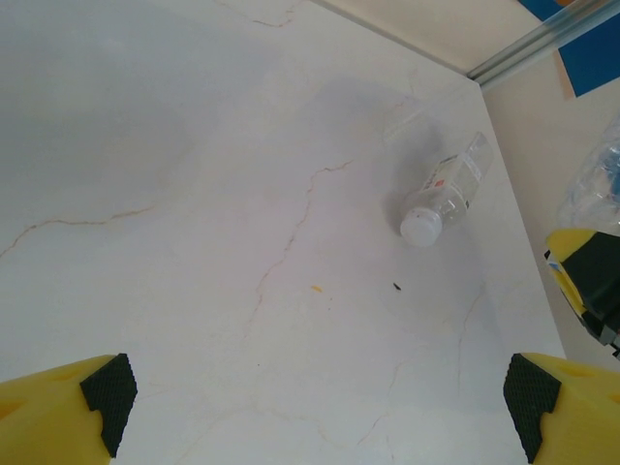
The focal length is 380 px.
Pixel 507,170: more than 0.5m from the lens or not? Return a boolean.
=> True
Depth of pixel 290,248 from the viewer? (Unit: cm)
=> 34cm.
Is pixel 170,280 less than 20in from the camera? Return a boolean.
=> True
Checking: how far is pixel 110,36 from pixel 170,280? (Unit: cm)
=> 19cm.
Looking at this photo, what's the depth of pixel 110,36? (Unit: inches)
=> 11in.
